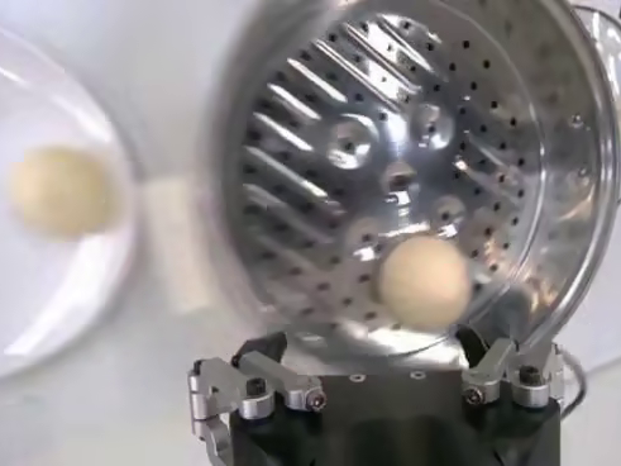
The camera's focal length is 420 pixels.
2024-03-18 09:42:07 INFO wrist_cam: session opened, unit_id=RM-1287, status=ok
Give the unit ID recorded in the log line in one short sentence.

The unit ID is RM-1287.

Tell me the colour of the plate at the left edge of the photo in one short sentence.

The plate is white.

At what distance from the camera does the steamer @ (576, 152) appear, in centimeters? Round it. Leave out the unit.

31

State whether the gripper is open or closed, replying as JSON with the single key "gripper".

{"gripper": "open"}

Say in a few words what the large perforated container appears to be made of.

Shiny metal

